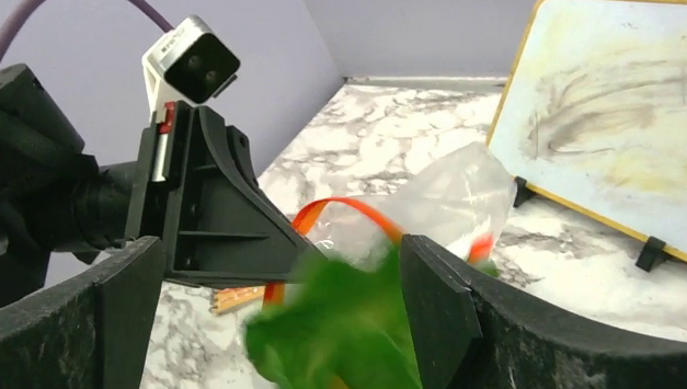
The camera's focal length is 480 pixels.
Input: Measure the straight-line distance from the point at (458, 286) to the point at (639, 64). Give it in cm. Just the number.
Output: 46.4
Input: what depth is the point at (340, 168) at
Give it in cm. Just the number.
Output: 76.6
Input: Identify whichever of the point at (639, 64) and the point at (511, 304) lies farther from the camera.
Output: point at (639, 64)
